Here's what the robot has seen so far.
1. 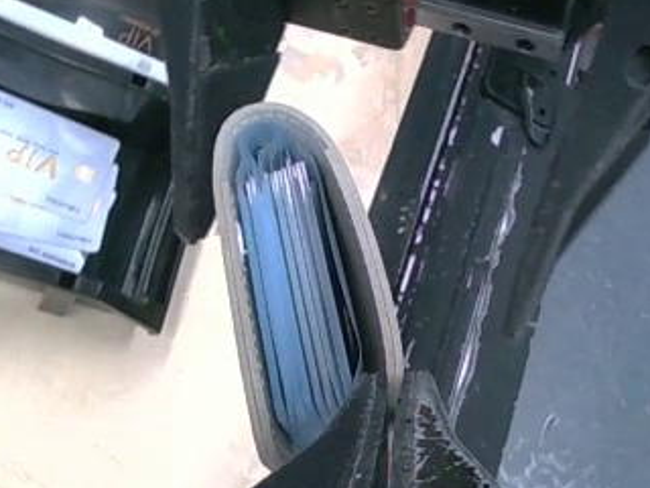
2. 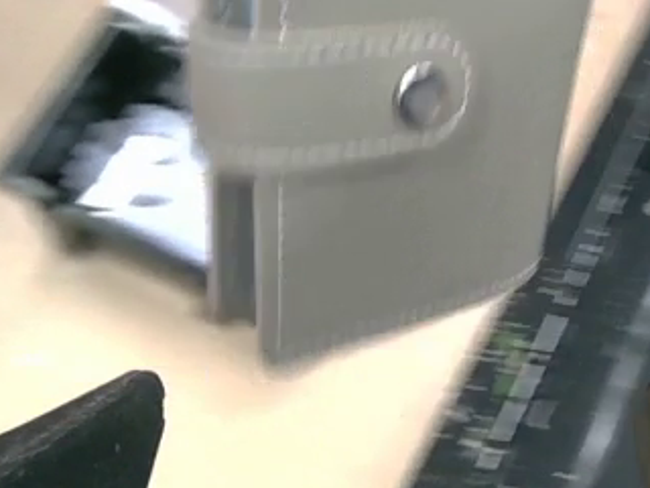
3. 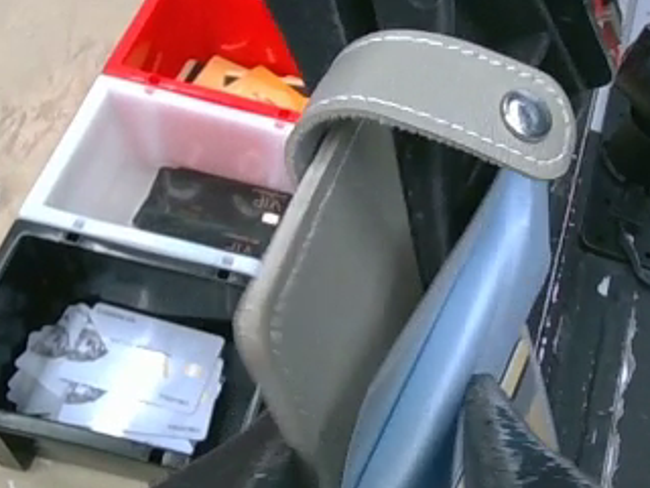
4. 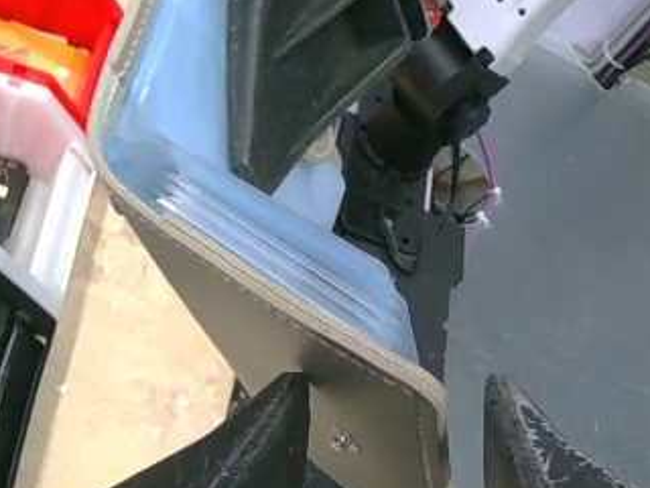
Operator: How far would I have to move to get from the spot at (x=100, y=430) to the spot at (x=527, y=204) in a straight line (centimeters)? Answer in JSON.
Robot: {"result_cm": 42.8}
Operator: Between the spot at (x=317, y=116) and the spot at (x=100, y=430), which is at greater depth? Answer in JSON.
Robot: {"result": "spot at (x=100, y=430)"}
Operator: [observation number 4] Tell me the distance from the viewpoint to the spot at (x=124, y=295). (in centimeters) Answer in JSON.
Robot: {"result_cm": 52.8}
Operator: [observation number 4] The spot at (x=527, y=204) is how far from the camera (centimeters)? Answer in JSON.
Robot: {"result_cm": 72.5}
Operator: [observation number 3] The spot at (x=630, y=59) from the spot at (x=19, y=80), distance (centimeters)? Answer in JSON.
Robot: {"result_cm": 46.2}
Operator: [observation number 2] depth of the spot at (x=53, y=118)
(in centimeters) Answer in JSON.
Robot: {"result_cm": 44.0}
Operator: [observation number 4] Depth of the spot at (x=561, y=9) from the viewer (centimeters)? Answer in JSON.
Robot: {"result_cm": 54.3}
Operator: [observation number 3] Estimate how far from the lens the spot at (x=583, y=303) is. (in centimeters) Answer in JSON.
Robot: {"result_cm": 57.2}
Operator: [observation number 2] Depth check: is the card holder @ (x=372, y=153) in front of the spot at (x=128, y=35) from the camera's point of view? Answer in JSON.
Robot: {"result": true}
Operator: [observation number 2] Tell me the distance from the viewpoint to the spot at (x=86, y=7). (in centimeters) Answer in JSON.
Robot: {"result_cm": 54.4}
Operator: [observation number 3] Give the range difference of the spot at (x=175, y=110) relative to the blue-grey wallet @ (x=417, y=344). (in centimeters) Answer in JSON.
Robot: {"result_cm": 41.2}
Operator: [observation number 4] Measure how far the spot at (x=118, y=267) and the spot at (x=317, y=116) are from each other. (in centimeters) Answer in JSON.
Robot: {"result_cm": 34.6}
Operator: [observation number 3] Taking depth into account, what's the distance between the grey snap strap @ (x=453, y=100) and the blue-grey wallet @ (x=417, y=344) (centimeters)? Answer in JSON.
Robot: {"result_cm": 4.2}
